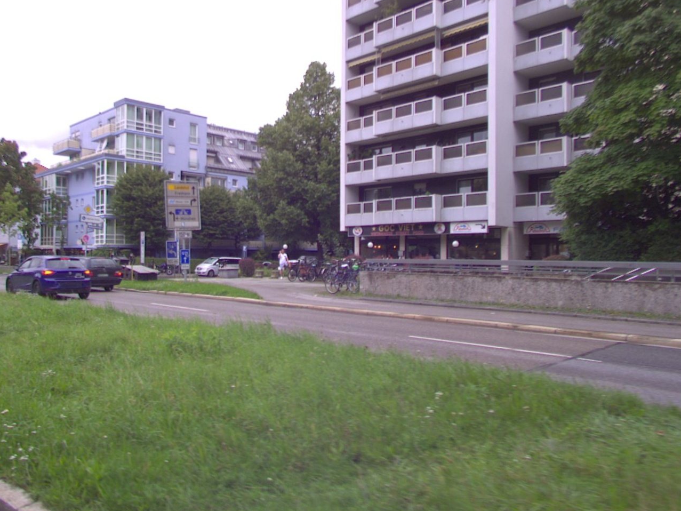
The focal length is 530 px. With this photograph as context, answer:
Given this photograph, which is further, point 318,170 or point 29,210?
point 29,210

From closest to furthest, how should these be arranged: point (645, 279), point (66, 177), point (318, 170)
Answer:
point (645, 279) < point (318, 170) < point (66, 177)

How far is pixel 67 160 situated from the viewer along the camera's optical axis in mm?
60219

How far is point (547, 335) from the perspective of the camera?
11251 millimetres

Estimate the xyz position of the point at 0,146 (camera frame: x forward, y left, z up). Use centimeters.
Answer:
(4938, 3407, 1065)

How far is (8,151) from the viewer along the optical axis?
48305 millimetres

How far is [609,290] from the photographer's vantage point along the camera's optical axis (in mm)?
13246

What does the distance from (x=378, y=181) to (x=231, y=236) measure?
77.6ft

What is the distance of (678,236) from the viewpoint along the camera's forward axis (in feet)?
63.7

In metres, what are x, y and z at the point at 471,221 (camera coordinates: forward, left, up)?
(31.01, -7.22, 1.89)

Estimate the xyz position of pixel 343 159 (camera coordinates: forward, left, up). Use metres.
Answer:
(37.07, -0.16, 6.46)

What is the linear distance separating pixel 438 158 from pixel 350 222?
7618 millimetres

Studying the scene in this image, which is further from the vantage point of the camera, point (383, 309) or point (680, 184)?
point (680, 184)

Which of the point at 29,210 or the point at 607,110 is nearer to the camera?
the point at 607,110

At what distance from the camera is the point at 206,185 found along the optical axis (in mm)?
57578

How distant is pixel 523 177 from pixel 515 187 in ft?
4.76

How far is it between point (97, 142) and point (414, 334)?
166ft

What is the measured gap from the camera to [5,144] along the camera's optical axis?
1951 inches

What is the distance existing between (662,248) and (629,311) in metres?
7.58

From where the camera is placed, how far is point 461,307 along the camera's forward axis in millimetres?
14822

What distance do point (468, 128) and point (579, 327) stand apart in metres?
22.9

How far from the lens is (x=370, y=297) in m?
17.3

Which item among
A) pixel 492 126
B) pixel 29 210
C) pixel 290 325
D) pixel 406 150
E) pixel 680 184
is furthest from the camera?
pixel 29 210
